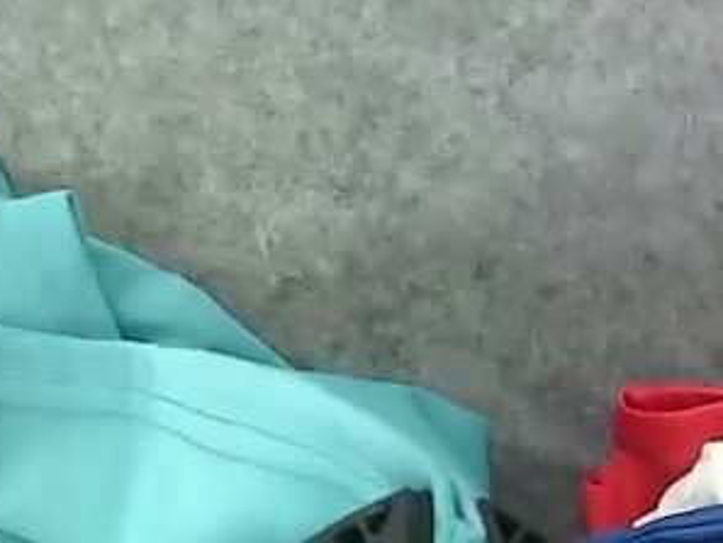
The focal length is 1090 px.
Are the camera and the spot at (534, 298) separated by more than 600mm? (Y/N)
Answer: N.
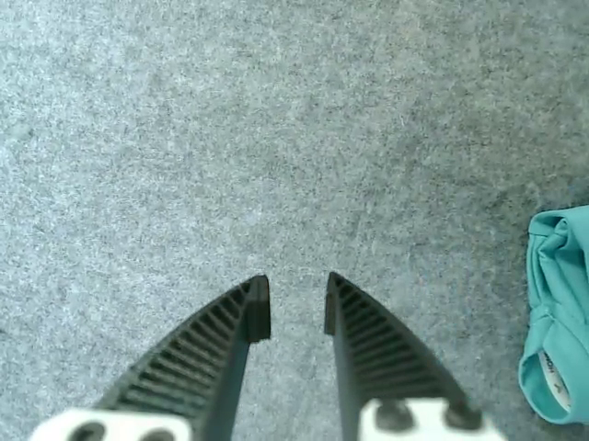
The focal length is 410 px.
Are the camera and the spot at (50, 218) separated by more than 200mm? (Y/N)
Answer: Y.
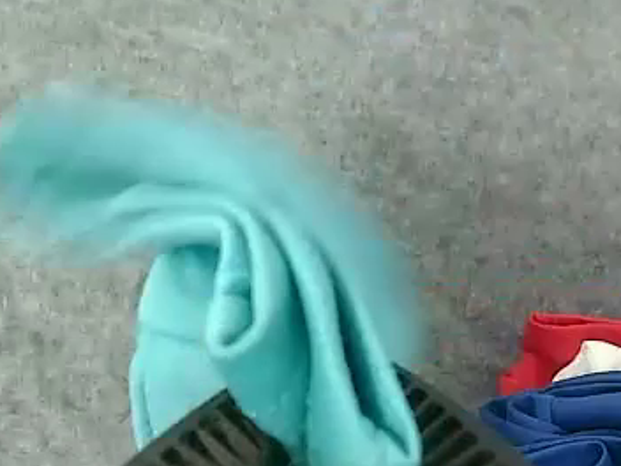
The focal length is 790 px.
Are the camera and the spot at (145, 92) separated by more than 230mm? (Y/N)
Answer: Y.
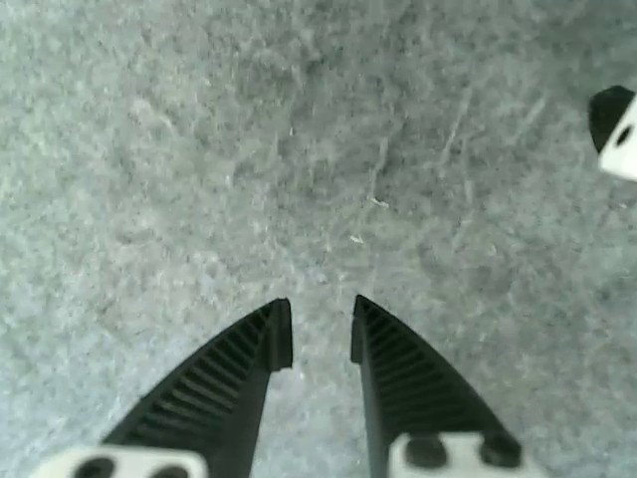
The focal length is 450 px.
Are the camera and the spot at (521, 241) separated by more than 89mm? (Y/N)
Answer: Y.
